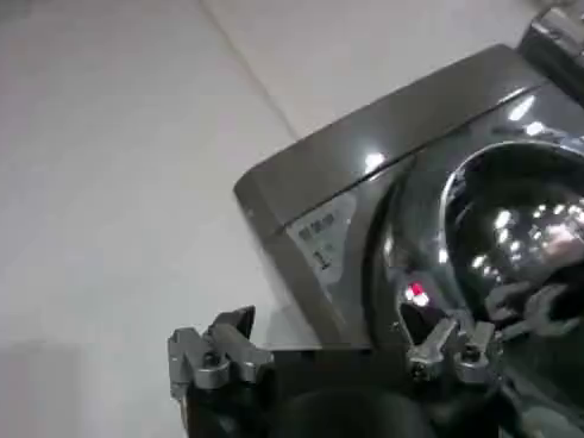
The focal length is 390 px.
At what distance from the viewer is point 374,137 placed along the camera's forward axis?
27.94 inches

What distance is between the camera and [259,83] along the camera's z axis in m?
1.982

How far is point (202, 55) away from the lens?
6.897ft

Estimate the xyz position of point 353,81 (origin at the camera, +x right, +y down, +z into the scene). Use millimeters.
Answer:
(310, -684, 1947)

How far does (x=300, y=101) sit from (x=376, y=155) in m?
1.306

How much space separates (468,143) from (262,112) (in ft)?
4.499

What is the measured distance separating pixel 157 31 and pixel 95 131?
2.330 feet

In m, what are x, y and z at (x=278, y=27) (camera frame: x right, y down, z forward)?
(-0.069, -1.043, 2.158)

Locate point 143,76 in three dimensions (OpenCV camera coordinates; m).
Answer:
(-0.761, -0.730, 2.064)

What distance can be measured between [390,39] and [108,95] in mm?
1479

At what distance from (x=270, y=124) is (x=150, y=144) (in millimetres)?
564

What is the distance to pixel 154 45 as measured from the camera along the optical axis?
7.103 feet

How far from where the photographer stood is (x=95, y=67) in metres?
2.119

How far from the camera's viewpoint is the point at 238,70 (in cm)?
203.5

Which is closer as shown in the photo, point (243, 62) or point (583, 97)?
point (583, 97)

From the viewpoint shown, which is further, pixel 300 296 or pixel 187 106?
pixel 187 106

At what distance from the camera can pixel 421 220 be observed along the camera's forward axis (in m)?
0.605

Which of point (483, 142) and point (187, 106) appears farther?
point (187, 106)

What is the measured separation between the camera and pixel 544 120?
702 millimetres

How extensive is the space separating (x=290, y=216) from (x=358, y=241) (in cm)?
12.0

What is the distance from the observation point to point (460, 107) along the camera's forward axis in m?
0.729
